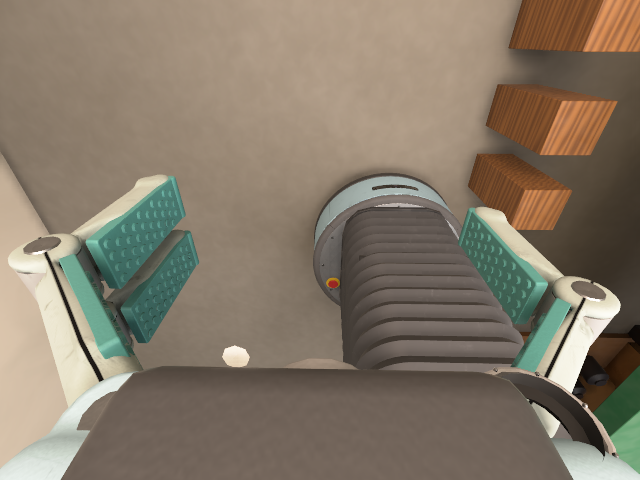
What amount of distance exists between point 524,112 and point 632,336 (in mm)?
1466

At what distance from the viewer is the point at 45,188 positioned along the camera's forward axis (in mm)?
1124

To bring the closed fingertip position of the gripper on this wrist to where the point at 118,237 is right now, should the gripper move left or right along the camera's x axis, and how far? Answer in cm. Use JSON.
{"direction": "left", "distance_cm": 6.2}

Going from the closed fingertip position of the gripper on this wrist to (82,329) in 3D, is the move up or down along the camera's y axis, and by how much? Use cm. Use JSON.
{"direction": "down", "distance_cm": 2.4}

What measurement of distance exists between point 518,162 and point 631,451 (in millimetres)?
762

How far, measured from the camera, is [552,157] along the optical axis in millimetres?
1020

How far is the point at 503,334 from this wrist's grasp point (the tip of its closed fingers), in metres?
0.514

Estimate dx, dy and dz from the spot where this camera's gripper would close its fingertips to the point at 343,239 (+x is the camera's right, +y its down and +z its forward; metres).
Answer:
(0.069, 0.006, 0.768)

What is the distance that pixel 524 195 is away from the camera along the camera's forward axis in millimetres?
776

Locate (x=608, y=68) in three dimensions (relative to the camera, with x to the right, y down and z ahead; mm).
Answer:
(840, -500, 873)

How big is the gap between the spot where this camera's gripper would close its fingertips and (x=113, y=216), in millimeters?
77

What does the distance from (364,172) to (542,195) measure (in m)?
0.523

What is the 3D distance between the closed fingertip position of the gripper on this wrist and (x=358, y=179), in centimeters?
89.9

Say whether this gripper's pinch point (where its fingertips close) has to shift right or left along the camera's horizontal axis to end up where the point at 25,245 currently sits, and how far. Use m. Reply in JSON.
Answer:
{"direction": "left", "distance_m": 0.079}

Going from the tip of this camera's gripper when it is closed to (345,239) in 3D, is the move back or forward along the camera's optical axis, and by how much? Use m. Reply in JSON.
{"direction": "forward", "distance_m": 0.721}

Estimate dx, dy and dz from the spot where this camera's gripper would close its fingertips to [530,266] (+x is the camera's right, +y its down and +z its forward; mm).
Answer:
(64, 15, -39)

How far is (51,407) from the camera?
4.120 feet

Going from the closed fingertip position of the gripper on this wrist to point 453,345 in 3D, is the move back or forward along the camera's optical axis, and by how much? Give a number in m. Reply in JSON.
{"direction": "forward", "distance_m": 0.347}

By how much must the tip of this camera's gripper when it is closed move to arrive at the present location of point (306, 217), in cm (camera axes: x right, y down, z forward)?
(-5.5, -8.1, 103.7)

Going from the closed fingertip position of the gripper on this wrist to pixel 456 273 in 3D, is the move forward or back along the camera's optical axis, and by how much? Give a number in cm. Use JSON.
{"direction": "forward", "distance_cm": 50.6}
